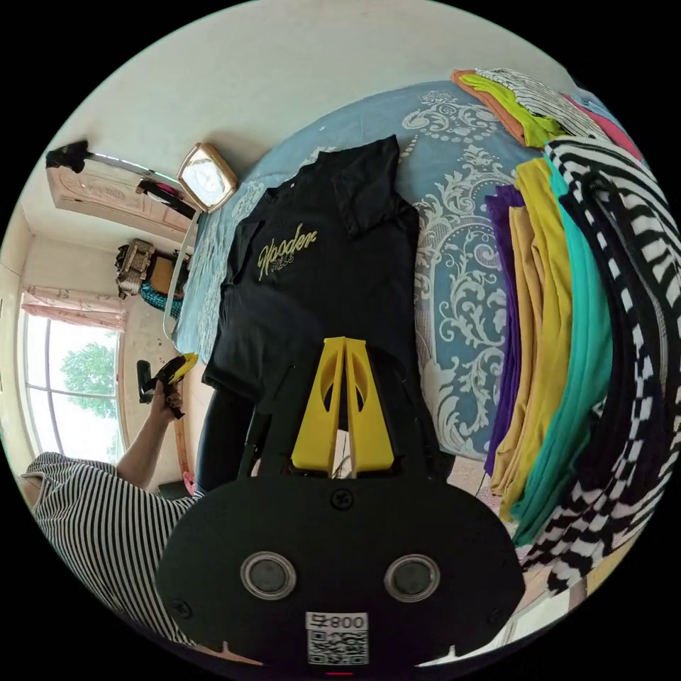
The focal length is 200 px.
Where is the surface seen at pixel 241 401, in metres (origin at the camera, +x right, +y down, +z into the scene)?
(-0.248, 0.135, 0.440)

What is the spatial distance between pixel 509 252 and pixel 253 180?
931mm

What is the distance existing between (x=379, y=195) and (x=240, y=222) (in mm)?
544

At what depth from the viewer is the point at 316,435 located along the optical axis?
0.219ft

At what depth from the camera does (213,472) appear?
0.38 meters

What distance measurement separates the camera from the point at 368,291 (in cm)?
27.5

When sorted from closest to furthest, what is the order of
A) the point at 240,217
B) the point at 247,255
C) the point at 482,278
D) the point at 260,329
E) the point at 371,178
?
1. the point at 482,278
2. the point at 371,178
3. the point at 260,329
4. the point at 247,255
5. the point at 240,217

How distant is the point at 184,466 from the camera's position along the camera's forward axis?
2311mm

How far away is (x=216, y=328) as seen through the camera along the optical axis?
56.0cm

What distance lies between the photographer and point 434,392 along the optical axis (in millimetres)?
213

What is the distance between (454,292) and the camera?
0.21m

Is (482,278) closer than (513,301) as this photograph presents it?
No

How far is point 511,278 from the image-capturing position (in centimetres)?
16.2

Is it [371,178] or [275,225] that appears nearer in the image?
[371,178]

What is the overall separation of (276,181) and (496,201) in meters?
0.64

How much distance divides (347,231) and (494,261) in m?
0.24

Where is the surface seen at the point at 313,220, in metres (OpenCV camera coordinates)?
(-0.061, -0.260, 0.364)

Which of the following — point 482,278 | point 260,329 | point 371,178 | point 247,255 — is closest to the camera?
point 482,278

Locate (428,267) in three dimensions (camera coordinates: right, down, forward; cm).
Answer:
(11.1, -10.2, 23.2)

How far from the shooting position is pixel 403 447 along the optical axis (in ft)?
0.21

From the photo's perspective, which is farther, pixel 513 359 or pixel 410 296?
pixel 410 296

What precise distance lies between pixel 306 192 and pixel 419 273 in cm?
37.1

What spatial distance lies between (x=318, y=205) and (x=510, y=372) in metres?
0.45
